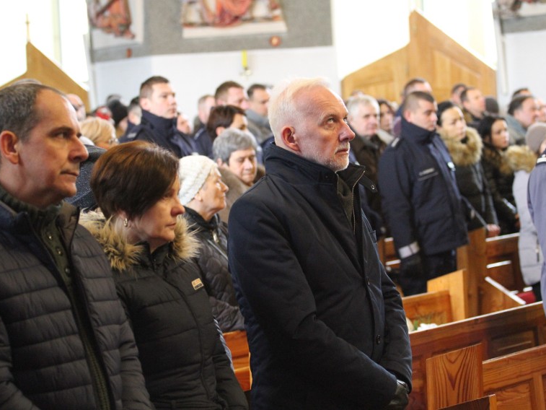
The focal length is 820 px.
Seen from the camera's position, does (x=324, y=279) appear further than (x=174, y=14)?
No

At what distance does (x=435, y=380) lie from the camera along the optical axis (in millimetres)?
2650

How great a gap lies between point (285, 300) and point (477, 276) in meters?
2.99

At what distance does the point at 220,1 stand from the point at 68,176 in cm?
1178

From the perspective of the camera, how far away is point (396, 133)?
751 cm

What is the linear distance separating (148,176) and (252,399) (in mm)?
720

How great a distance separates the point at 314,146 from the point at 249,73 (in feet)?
36.7

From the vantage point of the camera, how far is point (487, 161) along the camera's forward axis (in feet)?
21.5

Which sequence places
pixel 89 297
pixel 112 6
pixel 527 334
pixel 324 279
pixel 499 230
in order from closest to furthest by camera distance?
pixel 89 297 → pixel 324 279 → pixel 527 334 → pixel 499 230 → pixel 112 6

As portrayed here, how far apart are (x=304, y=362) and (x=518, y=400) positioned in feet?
4.16

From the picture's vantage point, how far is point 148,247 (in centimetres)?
230

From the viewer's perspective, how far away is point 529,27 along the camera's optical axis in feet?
43.6

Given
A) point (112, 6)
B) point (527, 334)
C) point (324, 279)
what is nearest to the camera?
point (324, 279)

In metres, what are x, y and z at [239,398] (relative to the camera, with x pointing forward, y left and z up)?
(2.37, 0.10, -0.56)

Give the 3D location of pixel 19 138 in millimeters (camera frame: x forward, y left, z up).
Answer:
(1835, 568, 150)

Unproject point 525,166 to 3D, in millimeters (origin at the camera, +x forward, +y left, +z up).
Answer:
(6193, -1921, 294)

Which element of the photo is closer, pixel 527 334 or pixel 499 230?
pixel 527 334

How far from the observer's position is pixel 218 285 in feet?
11.3

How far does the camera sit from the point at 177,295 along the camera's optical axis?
2272 millimetres

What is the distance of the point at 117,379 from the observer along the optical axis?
1917 millimetres

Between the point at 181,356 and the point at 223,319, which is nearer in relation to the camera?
the point at 181,356

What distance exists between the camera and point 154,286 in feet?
7.38

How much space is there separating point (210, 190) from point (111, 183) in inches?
49.1
